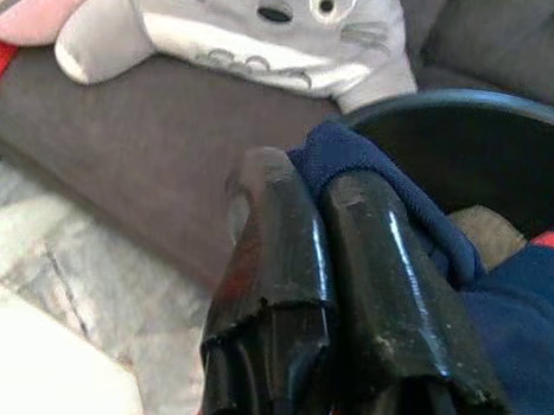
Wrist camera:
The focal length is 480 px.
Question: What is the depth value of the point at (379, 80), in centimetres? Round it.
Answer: I'd estimate 68 centimetres.

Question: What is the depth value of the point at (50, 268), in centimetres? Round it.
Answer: I'd estimate 95 centimetres.

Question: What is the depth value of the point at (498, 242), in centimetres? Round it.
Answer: I'd estimate 37 centimetres.

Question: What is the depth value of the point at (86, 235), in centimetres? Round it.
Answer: I'd estimate 101 centimetres.

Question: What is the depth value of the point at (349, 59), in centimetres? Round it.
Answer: I'd estimate 65 centimetres.

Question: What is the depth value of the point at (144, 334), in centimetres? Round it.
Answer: I'd estimate 91 centimetres.

